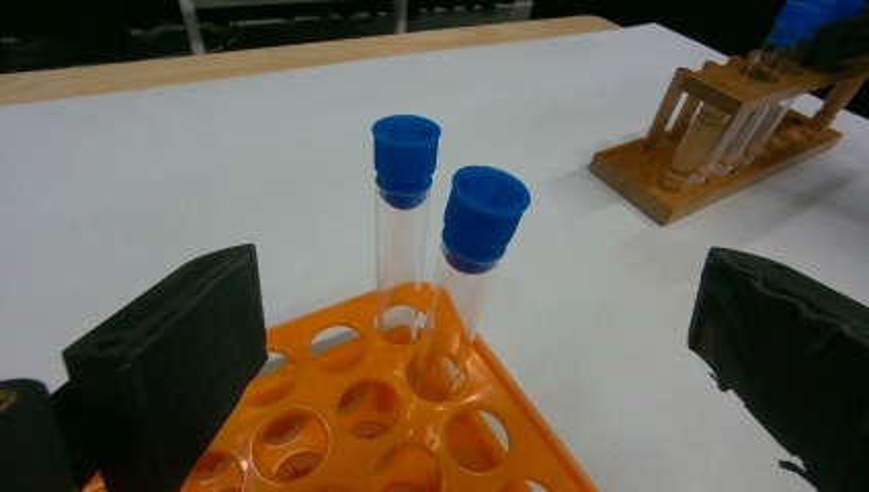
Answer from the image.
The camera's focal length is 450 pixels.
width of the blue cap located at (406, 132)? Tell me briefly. Close to 15 mm.
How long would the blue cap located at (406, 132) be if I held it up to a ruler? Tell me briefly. Looks like 23 mm.
